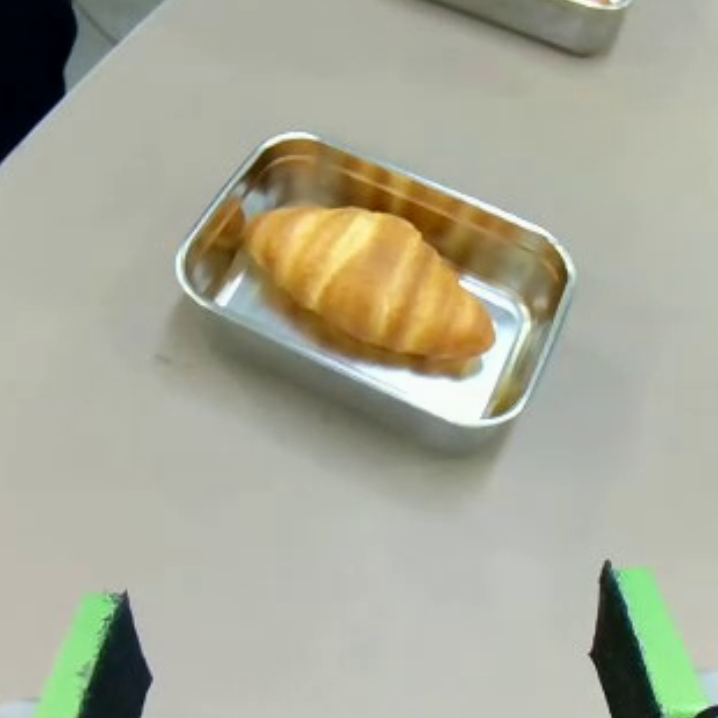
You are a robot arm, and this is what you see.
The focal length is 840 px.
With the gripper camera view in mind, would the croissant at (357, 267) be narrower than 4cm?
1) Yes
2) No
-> 2)
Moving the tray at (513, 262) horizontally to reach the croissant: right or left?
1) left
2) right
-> 1)
